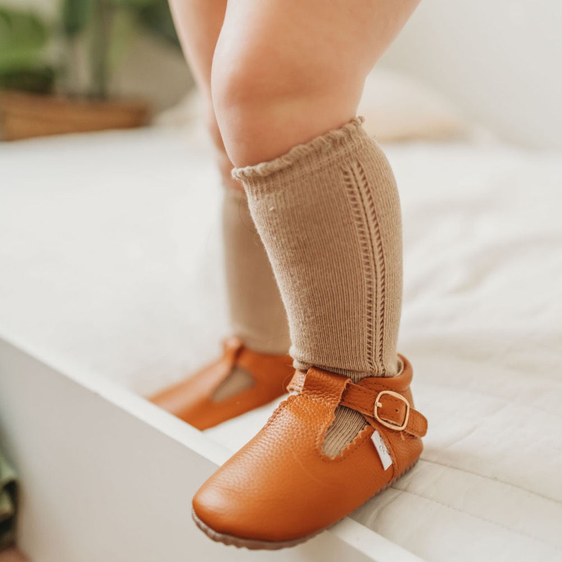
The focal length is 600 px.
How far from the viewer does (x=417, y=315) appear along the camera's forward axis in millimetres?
748

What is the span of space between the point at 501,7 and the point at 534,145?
1.45ft

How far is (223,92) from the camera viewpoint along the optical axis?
1.36 feet

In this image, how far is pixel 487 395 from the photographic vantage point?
580 mm

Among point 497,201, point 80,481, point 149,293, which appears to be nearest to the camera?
point 80,481

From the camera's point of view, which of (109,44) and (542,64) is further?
(109,44)

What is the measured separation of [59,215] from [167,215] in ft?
0.67

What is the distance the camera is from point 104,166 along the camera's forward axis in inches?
58.6

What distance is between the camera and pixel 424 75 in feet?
6.95

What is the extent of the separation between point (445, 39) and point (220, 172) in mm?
1587

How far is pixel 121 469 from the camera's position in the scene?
590 mm

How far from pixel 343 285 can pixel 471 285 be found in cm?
45

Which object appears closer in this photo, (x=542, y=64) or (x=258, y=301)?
(x=258, y=301)

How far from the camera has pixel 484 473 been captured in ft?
1.56

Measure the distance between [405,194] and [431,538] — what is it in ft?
2.36

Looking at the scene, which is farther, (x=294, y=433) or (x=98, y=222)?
(x=98, y=222)

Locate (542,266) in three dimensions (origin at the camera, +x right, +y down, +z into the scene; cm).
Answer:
(36, -2, 84)

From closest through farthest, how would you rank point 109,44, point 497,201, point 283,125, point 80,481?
point 283,125, point 80,481, point 497,201, point 109,44

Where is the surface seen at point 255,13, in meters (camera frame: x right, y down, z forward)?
(-0.02, -0.18, 0.41)

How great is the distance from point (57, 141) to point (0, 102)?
35 centimetres

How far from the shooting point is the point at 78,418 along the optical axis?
62 cm

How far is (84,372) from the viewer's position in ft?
2.01

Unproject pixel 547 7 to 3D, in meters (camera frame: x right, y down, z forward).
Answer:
(0.78, -0.80, 1.77)
